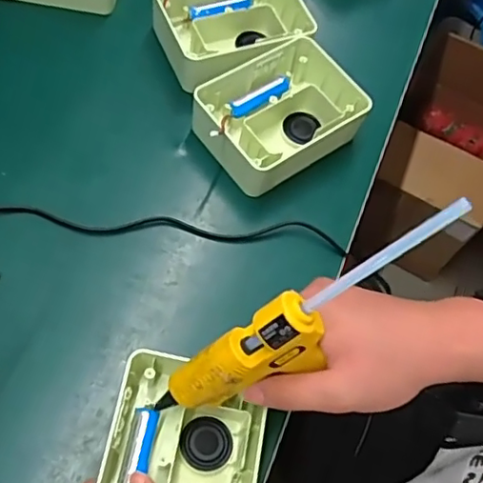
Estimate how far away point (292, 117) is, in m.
0.521
